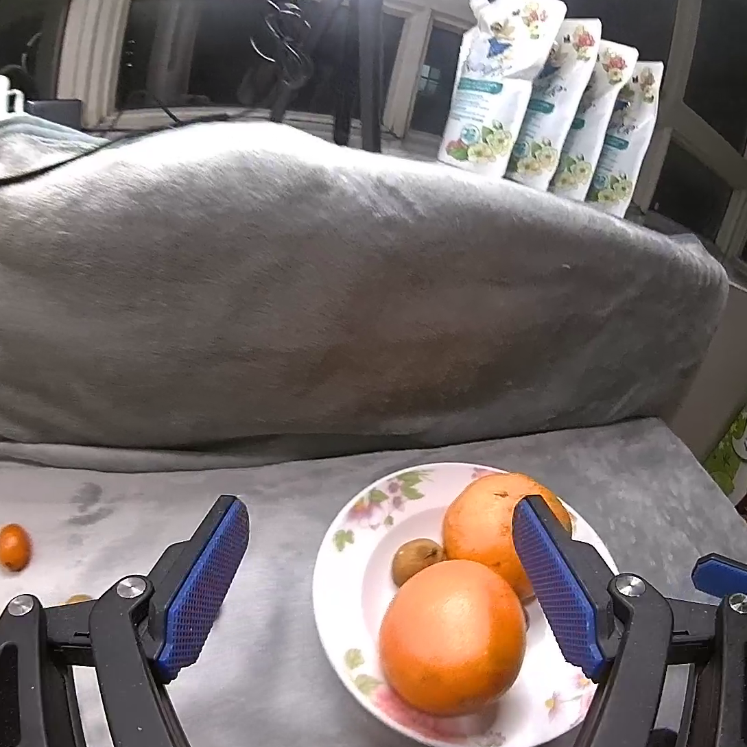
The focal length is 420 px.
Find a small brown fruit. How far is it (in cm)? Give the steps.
Position in the image: (413, 556)
Edges: (391, 571), (438, 543)
Size in the image = √((438 − 391)² + (571 − 543)²) = 55 px
Actual size ≈ 2.9 cm
Distance from the camera = focal length × actual size ÷ size in the image = 420 × 2.9 ÷ 55 = 22.1 cm
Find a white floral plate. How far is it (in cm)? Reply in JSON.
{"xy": [402, 507], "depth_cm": 24.5}
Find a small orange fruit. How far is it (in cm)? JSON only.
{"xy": [451, 640], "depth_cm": 13.7}
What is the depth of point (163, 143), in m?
0.169
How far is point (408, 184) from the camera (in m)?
0.206
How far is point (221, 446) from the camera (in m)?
0.272
